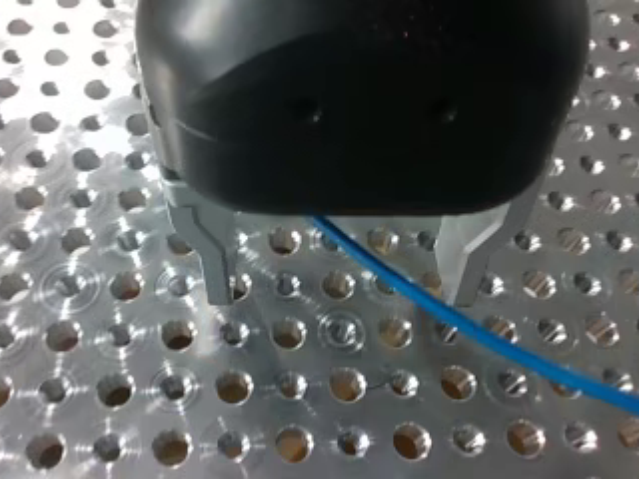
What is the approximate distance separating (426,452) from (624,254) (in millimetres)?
86

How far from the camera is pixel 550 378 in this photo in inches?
6.20

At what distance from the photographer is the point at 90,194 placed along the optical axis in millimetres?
173

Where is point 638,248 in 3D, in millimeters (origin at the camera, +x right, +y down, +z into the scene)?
(94, 3, 183)

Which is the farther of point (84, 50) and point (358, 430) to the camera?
point (84, 50)

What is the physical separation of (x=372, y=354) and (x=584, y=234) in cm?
7.7

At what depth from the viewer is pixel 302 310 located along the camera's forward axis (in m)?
0.161

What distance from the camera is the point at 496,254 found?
0.177 m

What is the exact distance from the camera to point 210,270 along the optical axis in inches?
5.58

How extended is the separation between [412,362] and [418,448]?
0.021 meters

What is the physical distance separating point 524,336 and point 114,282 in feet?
0.362

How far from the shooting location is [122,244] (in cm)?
16.6

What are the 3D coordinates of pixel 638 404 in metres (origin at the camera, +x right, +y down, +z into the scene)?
(0.080, 0.042, 0.155)

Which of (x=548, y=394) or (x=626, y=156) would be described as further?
(x=626, y=156)

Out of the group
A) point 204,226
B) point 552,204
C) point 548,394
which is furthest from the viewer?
point 552,204

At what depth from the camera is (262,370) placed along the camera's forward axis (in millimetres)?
151

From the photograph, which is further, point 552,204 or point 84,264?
point 552,204

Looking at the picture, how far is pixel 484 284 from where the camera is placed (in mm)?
174

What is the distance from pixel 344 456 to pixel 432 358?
34 millimetres

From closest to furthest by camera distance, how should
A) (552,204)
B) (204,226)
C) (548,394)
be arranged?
(204,226) < (548,394) < (552,204)

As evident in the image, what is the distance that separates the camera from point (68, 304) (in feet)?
0.508

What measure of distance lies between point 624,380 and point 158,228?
13.1 centimetres

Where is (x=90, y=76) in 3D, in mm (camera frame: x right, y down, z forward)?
(-74, -53, 196)
